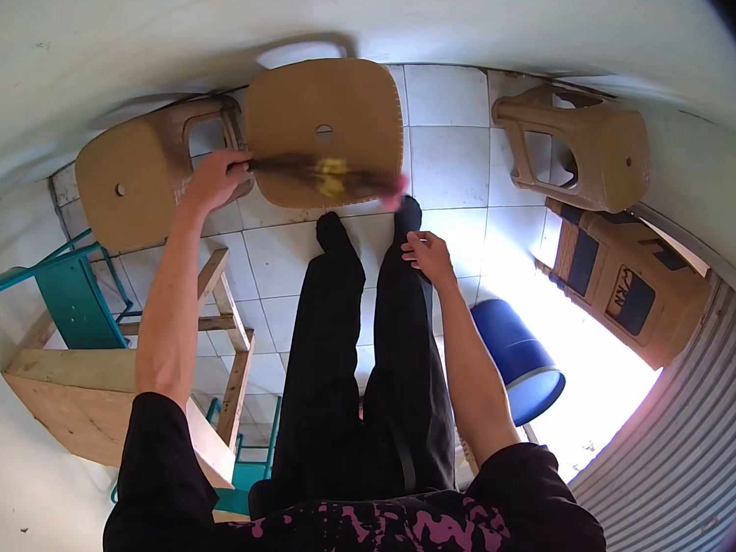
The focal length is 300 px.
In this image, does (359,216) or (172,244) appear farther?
(359,216)

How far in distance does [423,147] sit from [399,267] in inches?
15.89

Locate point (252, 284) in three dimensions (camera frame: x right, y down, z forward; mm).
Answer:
(-442, 31, 1105)

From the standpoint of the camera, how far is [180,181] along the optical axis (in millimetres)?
475

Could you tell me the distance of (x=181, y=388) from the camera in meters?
0.282

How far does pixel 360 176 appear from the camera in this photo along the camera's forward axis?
0.505 m

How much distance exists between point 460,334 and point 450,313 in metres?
0.052

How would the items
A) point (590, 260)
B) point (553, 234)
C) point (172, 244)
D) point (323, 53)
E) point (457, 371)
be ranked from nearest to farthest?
point (172, 244) < point (457, 371) < point (323, 53) < point (590, 260) < point (553, 234)

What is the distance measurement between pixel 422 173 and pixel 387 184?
504 millimetres

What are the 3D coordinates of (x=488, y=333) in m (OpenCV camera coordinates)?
(0.469, 0.220, 1.091)

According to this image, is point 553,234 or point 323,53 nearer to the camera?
point 323,53

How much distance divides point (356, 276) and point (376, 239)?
176 mm

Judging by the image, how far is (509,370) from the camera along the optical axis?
0.910 metres

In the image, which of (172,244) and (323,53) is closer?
(172,244)

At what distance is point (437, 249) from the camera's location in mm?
565

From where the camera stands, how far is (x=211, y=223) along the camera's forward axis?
985 millimetres

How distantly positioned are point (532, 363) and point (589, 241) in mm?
465

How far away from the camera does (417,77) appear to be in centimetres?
80.1

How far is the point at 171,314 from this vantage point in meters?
0.295

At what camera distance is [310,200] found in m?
0.530

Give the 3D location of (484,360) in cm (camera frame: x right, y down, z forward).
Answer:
(16.6, 11.8, 39.3)

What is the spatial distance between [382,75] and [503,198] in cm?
77.1

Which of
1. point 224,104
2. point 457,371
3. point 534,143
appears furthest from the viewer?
point 534,143
